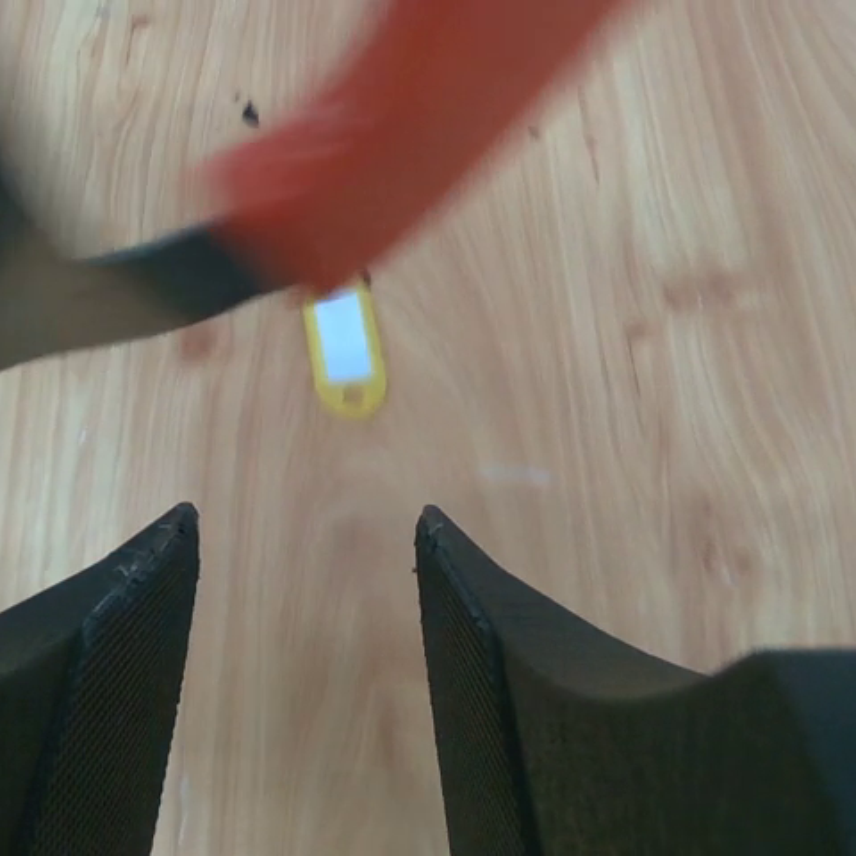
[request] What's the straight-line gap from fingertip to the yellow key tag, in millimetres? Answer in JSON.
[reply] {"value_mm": 100}
